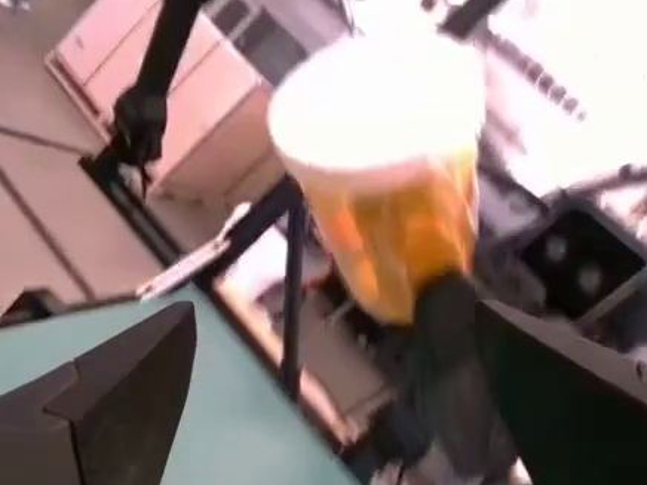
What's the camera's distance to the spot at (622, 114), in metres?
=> Roughly 3.398 metres.
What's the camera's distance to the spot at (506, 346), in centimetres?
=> Roughly 9.5 centimetres.
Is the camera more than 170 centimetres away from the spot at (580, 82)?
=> Yes.
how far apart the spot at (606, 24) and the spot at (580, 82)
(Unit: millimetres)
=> Roughly 475 millimetres.
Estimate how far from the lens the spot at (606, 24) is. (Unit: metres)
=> Roughly 3.092 metres.
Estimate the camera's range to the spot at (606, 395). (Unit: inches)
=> Roughly 2.8 inches.
